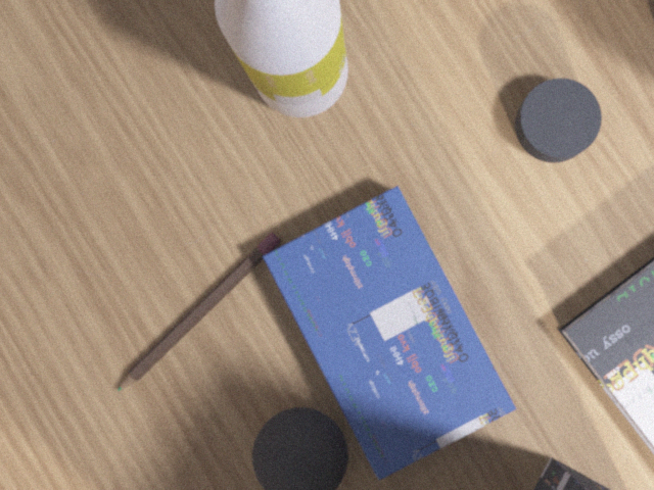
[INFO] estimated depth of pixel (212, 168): 58 centimeters.
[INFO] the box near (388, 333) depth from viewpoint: 54 centimeters.
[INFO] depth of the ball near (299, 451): 51 centimeters.
